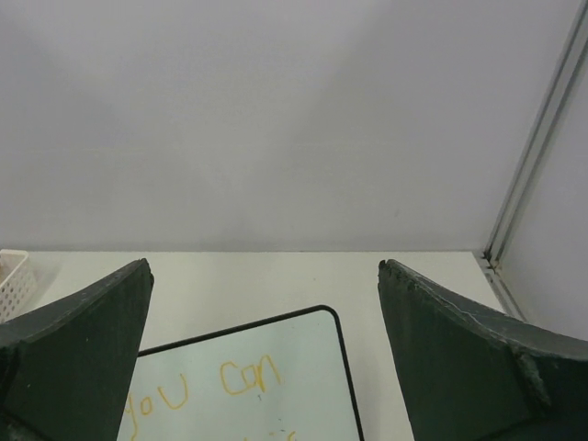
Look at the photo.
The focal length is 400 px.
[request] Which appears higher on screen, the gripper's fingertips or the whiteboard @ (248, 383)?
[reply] The gripper's fingertips.
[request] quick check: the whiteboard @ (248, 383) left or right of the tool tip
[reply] Left.
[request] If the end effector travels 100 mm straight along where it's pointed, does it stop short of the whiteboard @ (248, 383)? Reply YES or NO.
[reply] NO.
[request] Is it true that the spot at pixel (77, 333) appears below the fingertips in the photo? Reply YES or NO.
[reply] YES.
